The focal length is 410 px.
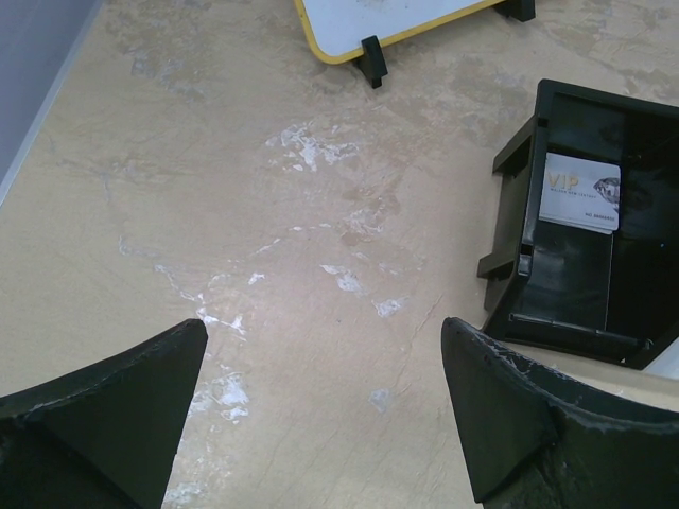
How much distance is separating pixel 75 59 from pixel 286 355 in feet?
1.04

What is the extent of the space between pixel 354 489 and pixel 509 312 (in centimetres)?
17.0

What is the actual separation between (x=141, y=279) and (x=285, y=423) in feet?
0.52

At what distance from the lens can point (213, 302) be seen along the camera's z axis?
322 millimetres

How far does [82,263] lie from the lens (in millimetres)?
325

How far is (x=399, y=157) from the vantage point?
13.79 inches

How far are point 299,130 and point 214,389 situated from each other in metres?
0.22

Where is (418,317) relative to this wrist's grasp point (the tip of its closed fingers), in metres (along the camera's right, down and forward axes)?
(0.066, 0.022, 0.177)

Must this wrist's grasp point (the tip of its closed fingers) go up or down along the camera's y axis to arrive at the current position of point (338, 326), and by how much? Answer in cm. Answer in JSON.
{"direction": "down", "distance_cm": 2.8}

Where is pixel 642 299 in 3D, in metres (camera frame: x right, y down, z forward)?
(0.218, 0.030, 0.299)

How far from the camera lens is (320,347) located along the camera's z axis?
319 millimetres

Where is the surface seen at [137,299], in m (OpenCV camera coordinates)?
(-0.162, 0.032, 0.321)

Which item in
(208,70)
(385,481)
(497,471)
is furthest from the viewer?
(208,70)

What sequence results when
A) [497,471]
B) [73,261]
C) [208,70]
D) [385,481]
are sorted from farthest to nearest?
[208,70], [73,261], [385,481], [497,471]

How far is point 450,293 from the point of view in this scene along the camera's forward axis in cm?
33.0

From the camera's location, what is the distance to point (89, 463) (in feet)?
0.26

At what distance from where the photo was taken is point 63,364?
0.31 metres

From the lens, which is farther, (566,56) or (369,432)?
(566,56)

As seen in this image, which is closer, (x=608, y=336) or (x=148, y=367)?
(x=148, y=367)

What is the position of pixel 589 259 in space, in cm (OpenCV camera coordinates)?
(20.1, 0.1, 33.7)

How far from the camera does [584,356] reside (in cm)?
32.2

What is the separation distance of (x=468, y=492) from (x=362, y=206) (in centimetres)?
23.3

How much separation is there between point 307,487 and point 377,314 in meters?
0.14

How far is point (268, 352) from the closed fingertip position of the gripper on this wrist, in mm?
182

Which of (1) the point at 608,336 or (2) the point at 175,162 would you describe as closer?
(1) the point at 608,336

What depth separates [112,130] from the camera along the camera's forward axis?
34.7 centimetres

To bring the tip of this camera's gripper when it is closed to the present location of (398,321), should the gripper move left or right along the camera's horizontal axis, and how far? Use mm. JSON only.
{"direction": "right", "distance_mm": 50}
